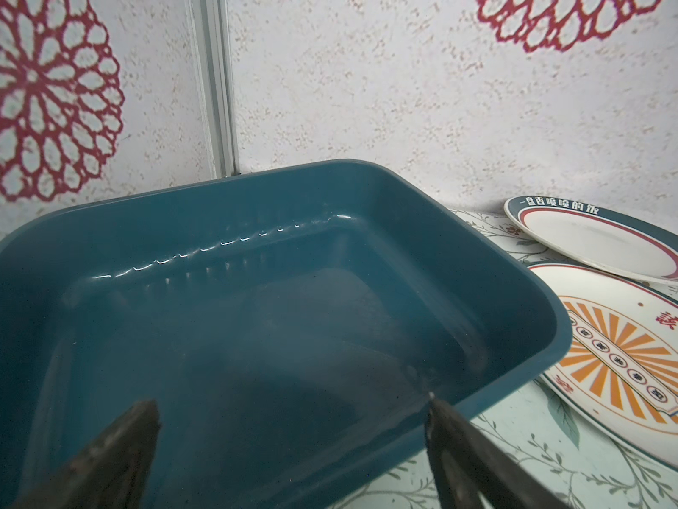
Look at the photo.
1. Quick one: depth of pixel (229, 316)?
I'd estimate 23.5 centimeters.
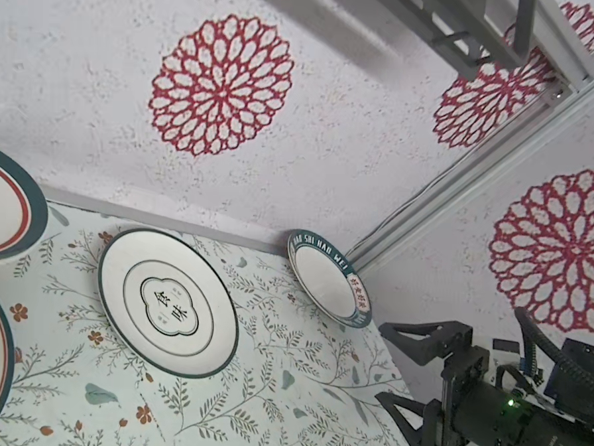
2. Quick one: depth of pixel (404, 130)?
I'd estimate 71.1 centimeters.
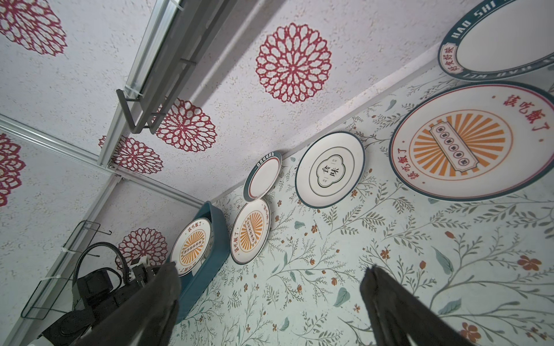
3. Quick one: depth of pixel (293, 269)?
I'd estimate 40.6 centimeters.
